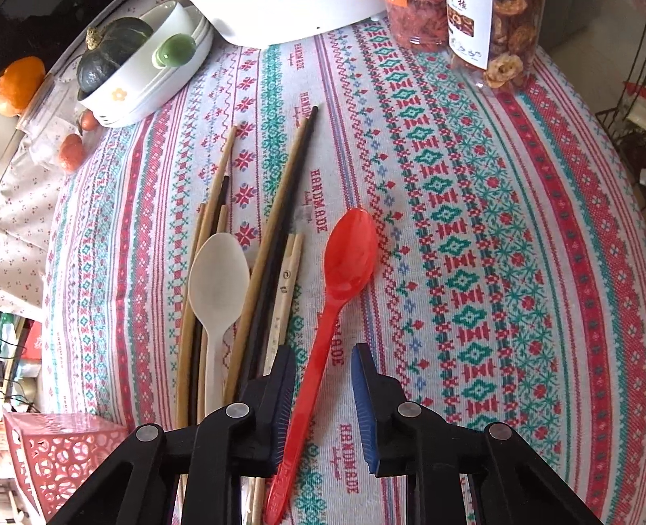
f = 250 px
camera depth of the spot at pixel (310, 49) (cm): 20.1
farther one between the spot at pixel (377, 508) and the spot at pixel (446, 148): spot at pixel (446, 148)
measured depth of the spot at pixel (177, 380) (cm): 16.3
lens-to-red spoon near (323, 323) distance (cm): 14.4
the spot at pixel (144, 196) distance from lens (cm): 21.8
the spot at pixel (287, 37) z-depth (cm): 19.2
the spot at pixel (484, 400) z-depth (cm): 11.7
